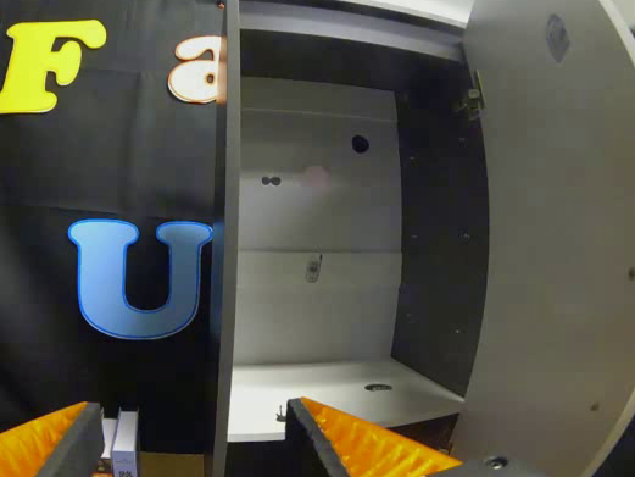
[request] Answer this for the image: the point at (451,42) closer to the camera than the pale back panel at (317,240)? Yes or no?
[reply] yes
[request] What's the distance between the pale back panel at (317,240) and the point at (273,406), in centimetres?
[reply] around 35.8cm
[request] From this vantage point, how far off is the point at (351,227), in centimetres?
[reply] around 76.8cm
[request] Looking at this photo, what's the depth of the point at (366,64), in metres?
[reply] around 0.601m
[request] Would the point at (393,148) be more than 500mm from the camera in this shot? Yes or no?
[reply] yes
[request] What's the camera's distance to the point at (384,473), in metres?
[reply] around 0.095m
